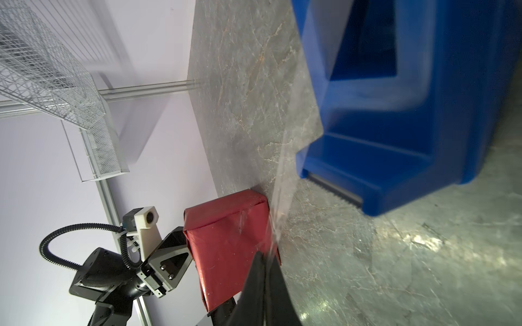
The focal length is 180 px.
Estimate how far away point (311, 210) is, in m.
0.21
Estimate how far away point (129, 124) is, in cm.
72.8
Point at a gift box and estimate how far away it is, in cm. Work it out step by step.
Location: (227, 230)
Edges: (194, 260), (271, 238)
Size in the image = sqrt((271 - 194)^2 + (260 - 238)^2) = 80 px
Physical size ≈ 12.6 cm
Distance from the camera = focal length * physical size / size in the image = 180 * 12.6 / 80 = 28.4 cm
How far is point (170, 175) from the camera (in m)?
0.78
